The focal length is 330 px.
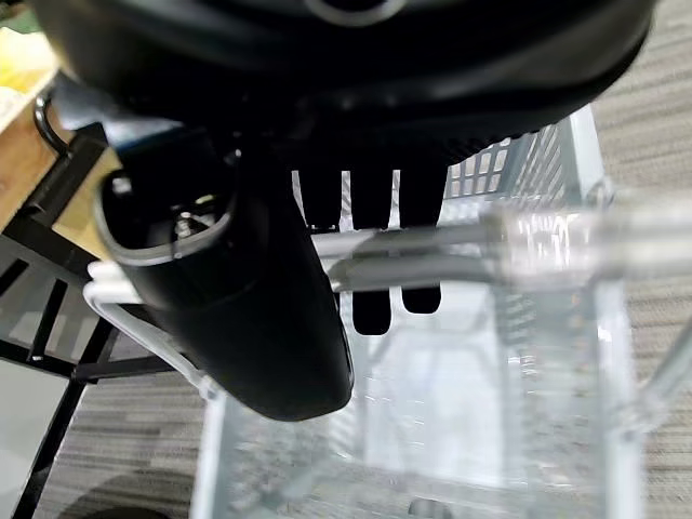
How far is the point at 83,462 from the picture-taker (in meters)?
0.923

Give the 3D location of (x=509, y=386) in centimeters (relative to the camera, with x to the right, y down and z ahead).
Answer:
(16.4, 11.6, 32.4)

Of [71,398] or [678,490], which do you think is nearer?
[678,490]

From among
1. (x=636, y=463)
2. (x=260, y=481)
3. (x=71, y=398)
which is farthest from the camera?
(x=71, y=398)

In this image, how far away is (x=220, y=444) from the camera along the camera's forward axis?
24.3 cm

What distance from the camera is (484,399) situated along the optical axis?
13.03 inches

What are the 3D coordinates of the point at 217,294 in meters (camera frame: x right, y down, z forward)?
(-0.019, 0.004, 0.050)

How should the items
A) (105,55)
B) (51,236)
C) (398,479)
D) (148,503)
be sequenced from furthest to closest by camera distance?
(148,503), (51,236), (398,479), (105,55)

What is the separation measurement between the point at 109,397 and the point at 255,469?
0.969m

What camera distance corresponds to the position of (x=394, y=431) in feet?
1.137

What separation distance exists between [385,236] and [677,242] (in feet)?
0.233

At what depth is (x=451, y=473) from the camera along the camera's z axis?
31.1 centimetres

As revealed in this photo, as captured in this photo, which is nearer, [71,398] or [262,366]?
[262,366]

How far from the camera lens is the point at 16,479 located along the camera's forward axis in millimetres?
795

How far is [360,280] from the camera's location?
0.326 feet

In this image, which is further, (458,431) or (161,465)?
(161,465)

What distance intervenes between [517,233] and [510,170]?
0.286 m

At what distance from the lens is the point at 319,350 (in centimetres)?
6.8

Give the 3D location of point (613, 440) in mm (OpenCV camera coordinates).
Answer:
(143, 91, 171)

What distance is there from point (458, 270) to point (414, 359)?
0.299 metres

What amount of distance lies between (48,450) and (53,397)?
0.139 metres

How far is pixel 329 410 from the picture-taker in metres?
0.082

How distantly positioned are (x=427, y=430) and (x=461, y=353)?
0.289 feet
